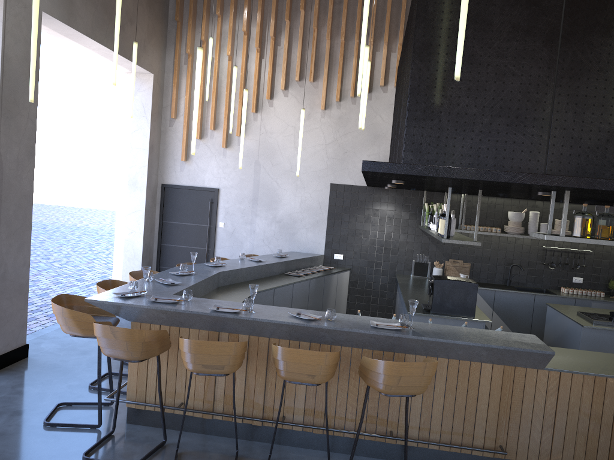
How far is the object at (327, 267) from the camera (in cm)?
860.0
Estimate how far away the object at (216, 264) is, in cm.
672.4
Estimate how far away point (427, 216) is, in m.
8.32
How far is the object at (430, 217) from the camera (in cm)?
788.3
